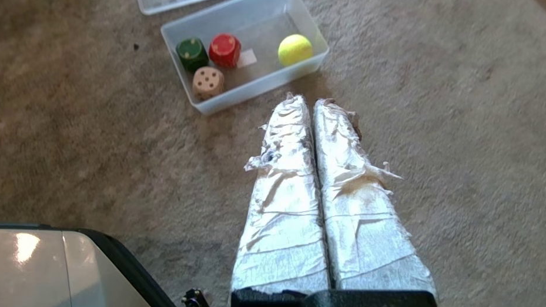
Prompt: Let me know the depth of the spot at x=295, y=50. Report lengths in cm.
Response: Around 69.9 cm

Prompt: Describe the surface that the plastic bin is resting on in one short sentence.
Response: The bin is resting on a brown carpet.

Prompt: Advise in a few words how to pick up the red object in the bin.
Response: Grip opposite sides gently, then lift.

Prompt: Estimate the distance between the camera and the red die at x=225, y=50. Report lengths in cm.
Response: Around 70.3 cm

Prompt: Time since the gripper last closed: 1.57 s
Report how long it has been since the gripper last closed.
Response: 1.57 s

Prompt: What's the range from the camera to the green die at x=190, y=53? Report lengths in cm.
Response: Around 69.8 cm

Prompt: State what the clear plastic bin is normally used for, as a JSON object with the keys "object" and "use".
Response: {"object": "clear plastic bin", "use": "holding and storing small items"}

